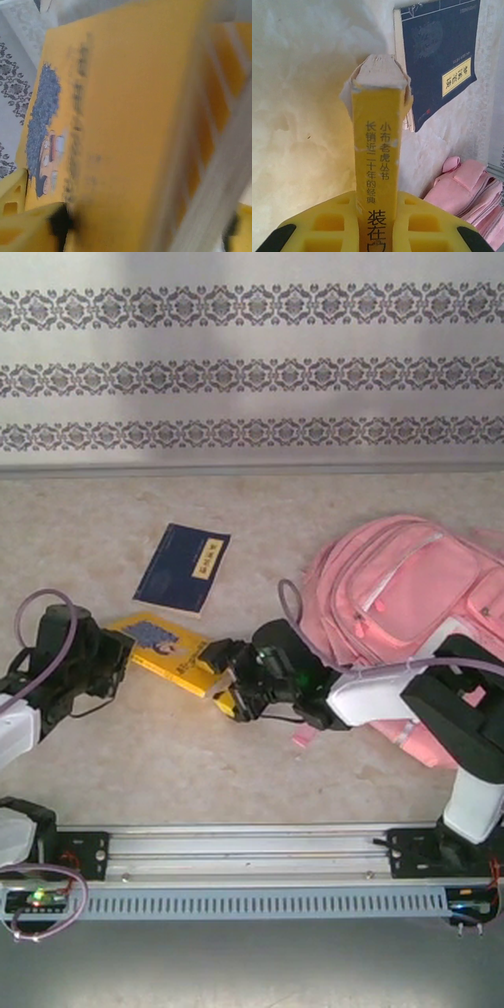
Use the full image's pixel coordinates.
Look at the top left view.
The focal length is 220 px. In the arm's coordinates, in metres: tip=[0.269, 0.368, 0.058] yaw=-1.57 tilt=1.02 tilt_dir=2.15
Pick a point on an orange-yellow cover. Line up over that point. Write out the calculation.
Orange-yellow cover: at (127, 107)
Going straight down, the gripper lands at: (145, 212)
Error right in the image ≈ -0.021 m
Error up in the image ≈ 0.043 m
Image right, in the arm's axes = (cos(yaw), sin(yaw)) = (cos(-1.57), sin(-1.57)) = (0.001, -1.000)
Image up, in the arm's axes = (-sin(yaw), cos(yaw)) = (1.000, 0.001)
Move = error right * image right + error up * image up = -0.021 * (0.001, -1.000) + 0.043 * (1.000, 0.001) = (0.043, 0.021) m
Goal = tip + move = (0.269, 0.368) + (0.043, 0.021) = (0.312, 0.389) m
Length of the move = sqrt(0.043^2 + 0.021^2) = 0.048 m
Already lined up (within 0.02 m)? 0.048 >= 0.02, so no
